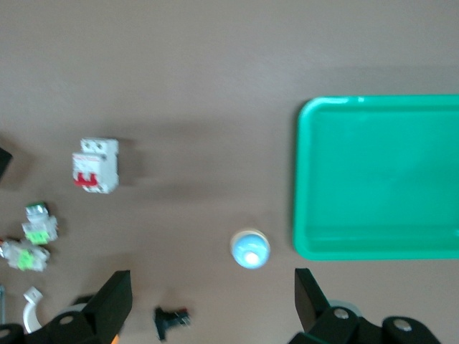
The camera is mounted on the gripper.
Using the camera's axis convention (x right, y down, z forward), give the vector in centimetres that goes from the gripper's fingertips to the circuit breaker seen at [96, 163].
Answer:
(-17.6, -7.4, 22.0)
